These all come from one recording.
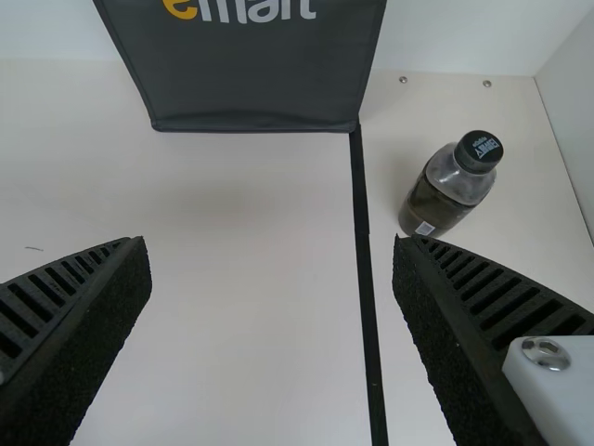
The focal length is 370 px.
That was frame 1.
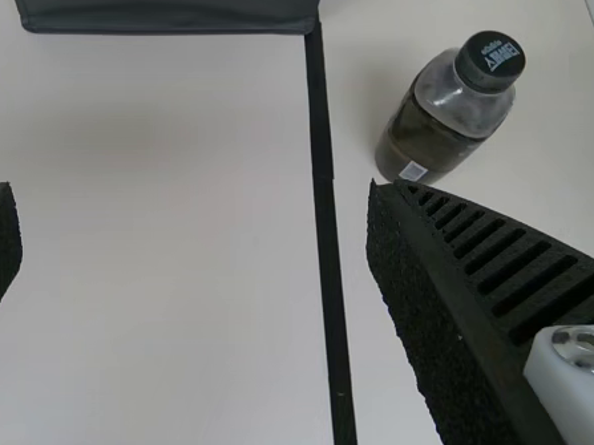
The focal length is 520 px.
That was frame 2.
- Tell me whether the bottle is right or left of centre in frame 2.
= right
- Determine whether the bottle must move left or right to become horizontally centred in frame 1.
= left
